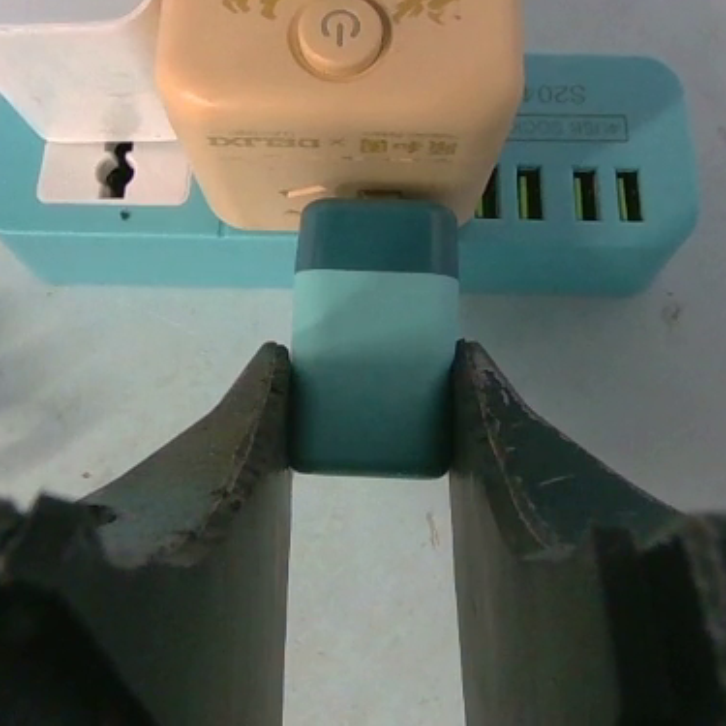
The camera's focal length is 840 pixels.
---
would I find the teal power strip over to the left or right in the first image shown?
Right
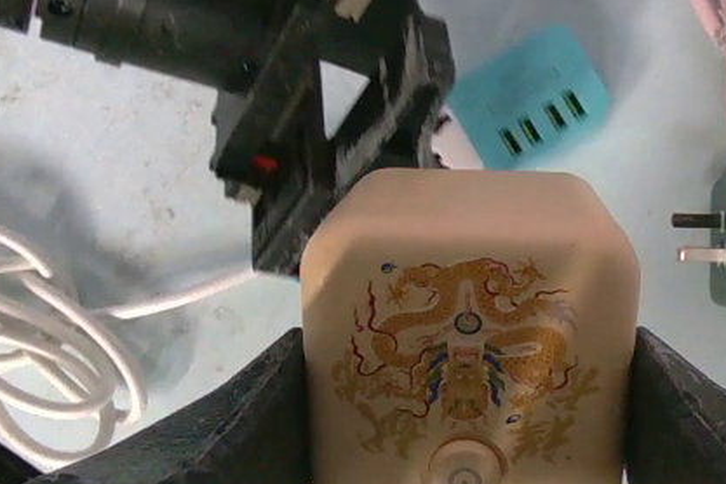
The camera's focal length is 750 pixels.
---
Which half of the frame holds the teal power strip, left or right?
Right
